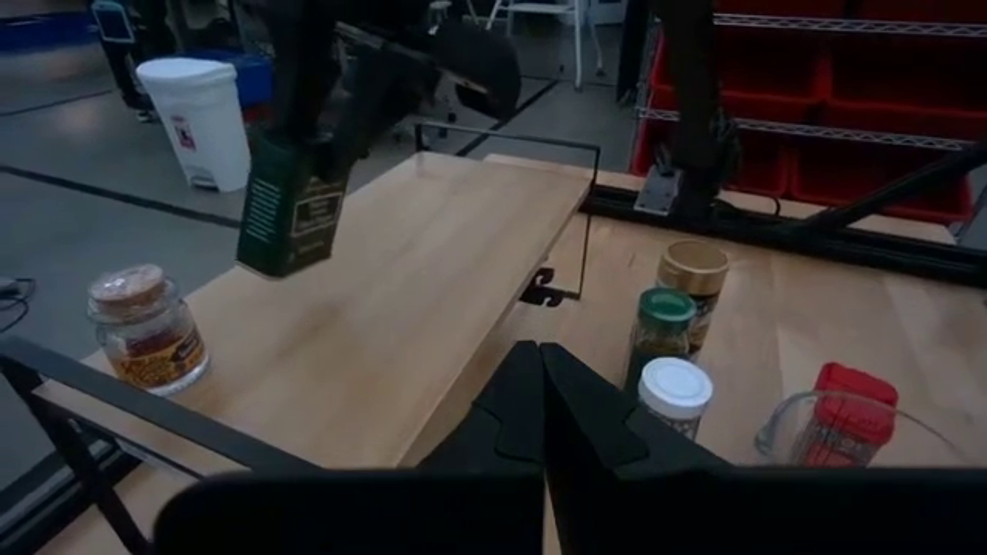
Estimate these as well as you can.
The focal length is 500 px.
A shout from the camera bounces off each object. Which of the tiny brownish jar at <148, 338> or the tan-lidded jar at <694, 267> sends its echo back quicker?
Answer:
the tiny brownish jar
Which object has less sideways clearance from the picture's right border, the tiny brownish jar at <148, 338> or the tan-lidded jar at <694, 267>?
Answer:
the tan-lidded jar
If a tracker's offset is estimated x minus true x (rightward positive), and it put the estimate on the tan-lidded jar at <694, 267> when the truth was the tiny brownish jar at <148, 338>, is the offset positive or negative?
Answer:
positive
